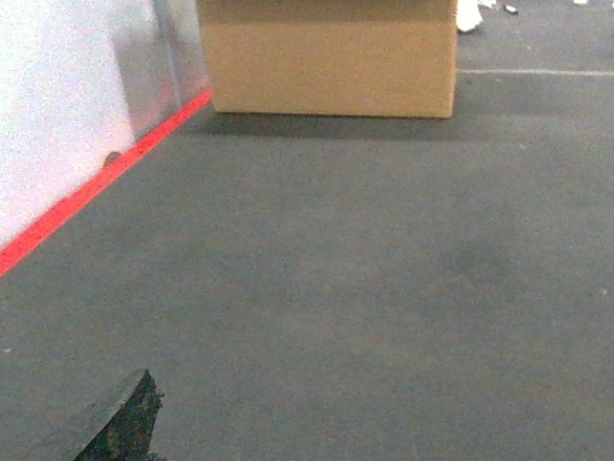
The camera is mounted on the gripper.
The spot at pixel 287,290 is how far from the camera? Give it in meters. 0.60 meters.
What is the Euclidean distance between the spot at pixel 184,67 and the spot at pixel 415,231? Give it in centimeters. 76 centimeters.
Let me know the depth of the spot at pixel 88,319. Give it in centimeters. 58 centimeters.
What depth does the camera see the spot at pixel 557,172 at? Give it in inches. 32 inches.
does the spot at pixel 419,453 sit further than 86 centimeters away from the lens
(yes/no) No.
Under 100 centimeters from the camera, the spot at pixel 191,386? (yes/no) Yes.
